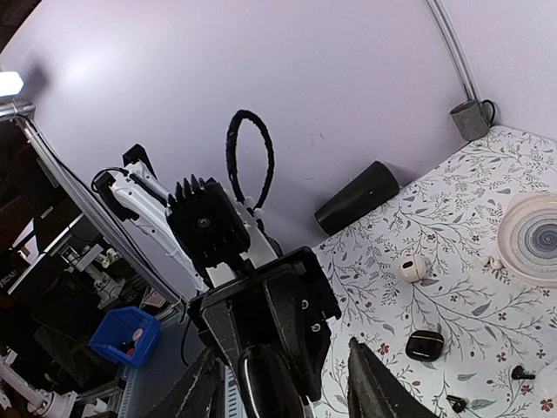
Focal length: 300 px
- Between the surface at (440, 367) and the held case at pixel (268, 383), what's the distance? (in cm) Roughly is fine. Format: JSON
- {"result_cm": 34}
- Tell me how far into the scene the held case at pixel (268, 383) sits, measured from the camera. (in cm) Roughly is fine. Format: JSON
- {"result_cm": 11}
- How far from the camera would you say the surface at (121, 67) is? (in cm) Roughly is fine. Format: JSON
- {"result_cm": 57}
- Tell me if the surface at (290, 278) is nearer to the camera than 30cm. Format: JSON
- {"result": true}
- Guess how far the surface at (212, 293) is from the lens. (in cm) Roughly is fine. Format: JSON
- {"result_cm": 20}
- Tell me how far into the scene the surface at (184, 327) sits, measured from the camera. (in cm) Roughly is fine. Format: JSON
- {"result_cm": 74}
